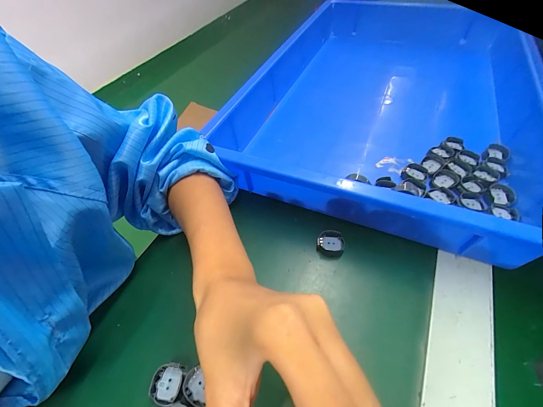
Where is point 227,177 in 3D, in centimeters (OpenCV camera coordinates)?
(-5.0, -3.0, 29.1)

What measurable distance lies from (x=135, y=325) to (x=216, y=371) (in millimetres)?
164

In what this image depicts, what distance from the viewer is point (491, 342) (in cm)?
21.7

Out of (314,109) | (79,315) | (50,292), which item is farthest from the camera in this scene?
(314,109)

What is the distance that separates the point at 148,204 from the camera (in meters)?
0.26

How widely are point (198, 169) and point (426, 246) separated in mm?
252

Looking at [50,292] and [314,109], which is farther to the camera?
[314,109]

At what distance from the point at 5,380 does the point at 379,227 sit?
0.35 m

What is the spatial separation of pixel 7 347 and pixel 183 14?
0.62 meters

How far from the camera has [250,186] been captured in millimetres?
320

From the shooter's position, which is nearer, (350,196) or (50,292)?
(50,292)

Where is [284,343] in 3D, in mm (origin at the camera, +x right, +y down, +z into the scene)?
(5, 54, 98)

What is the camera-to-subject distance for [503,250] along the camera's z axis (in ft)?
0.74

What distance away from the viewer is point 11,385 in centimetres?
20.7

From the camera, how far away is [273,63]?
387 millimetres

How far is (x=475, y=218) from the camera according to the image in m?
0.21

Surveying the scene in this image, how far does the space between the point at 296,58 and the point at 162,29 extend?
40.7 centimetres

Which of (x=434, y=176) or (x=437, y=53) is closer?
(x=434, y=176)

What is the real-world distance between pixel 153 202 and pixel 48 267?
106 mm

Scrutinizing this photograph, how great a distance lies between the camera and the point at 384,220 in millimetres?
269

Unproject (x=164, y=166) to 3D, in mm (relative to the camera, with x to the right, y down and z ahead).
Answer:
(-106, -37, 255)

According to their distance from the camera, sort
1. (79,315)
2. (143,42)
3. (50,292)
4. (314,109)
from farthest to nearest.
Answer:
(143,42)
(314,109)
(79,315)
(50,292)

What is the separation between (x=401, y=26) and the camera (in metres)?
0.52
